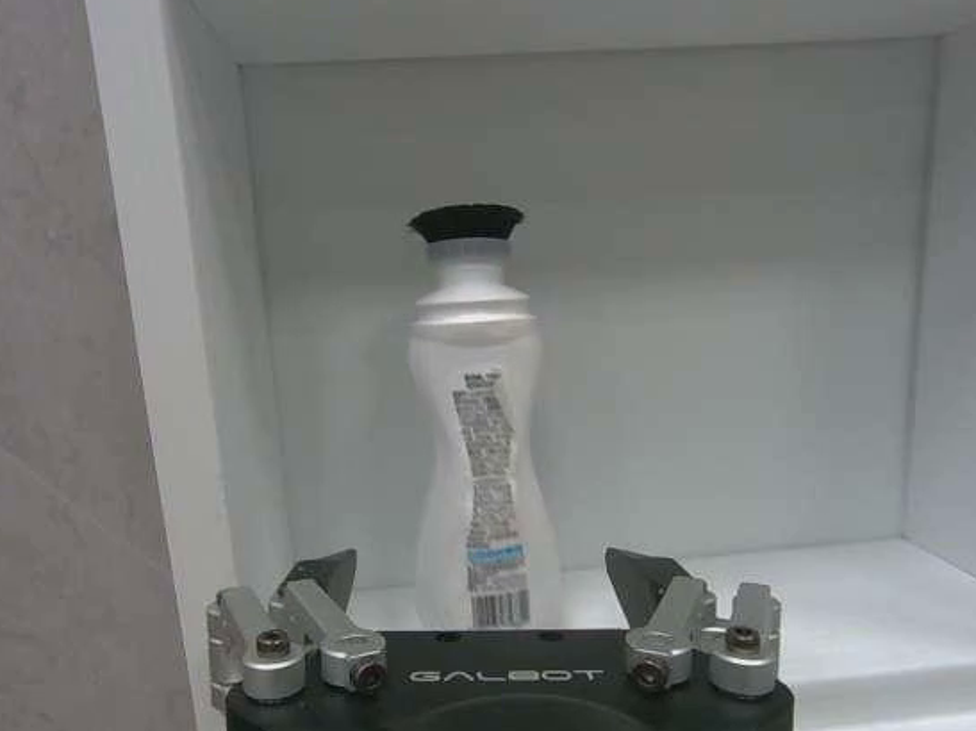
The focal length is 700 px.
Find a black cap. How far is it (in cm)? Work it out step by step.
Pixel: (466, 220)
Edges: (409, 223), (521, 221)
Apparent size = sqrt((521 - 409)^2 + (223 - 221)^2) = 112 px
Physical size ≈ 3.6 cm
Distance from the camera = focal length * physical size / apparent size = 700 * 3.6 / 112 = 22.5 cm
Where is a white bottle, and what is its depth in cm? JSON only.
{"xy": [486, 550], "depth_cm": 21.9}
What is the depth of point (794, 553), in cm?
30.4
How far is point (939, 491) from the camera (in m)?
0.284
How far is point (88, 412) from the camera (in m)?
0.276
